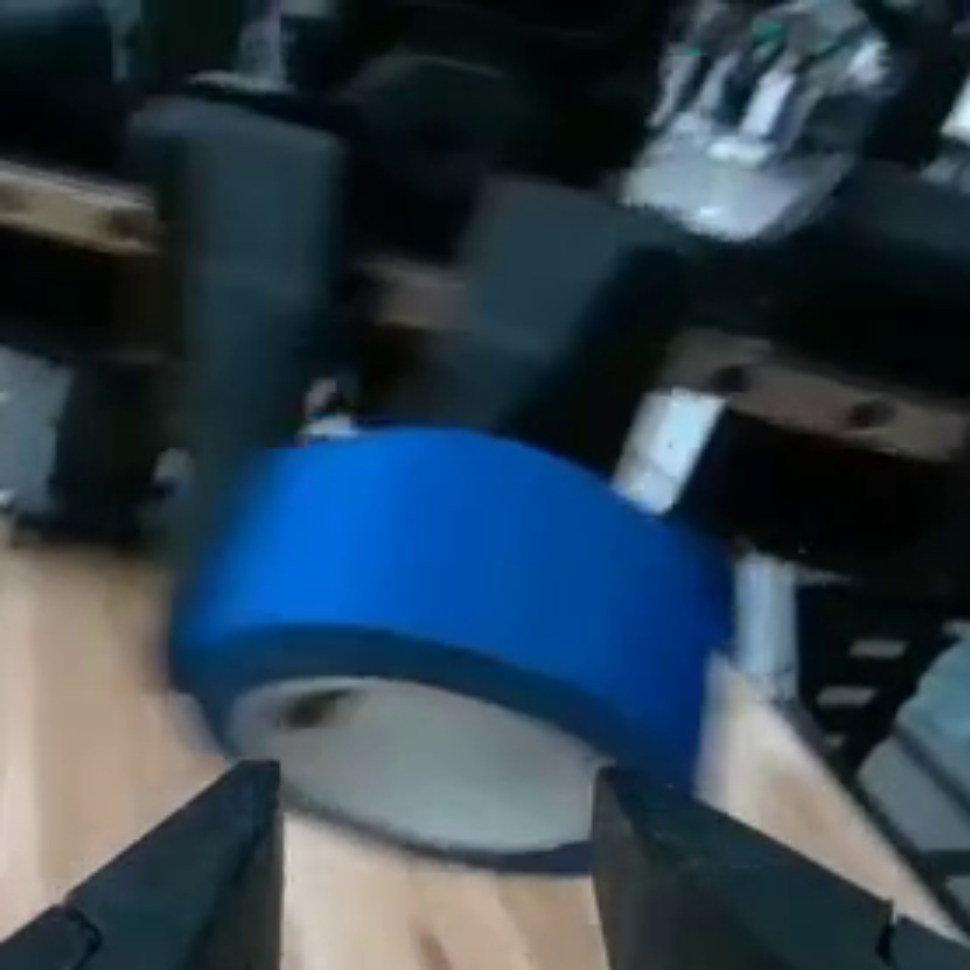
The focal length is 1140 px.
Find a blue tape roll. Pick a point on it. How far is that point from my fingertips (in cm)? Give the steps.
Where the fingertips would meet: at (449, 838), depth ≈ 11.0 cm
Blue tape roll: at (449, 625), depth ≈ 11.2 cm
Forward = object depth - fingertip depth = 11.2 - 11.0 = 0.2 cm
Right of the fingertips ≈ 0.0 cm
Down from the fingertips ≈ -2.1 cm
Straight-line distance = √(forward² + right² + down²) = √(0.2² + 0.0² + (-2.1)²) = 2.1 cm
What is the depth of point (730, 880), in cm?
7.9
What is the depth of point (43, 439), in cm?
60.7
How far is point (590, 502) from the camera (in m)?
0.121
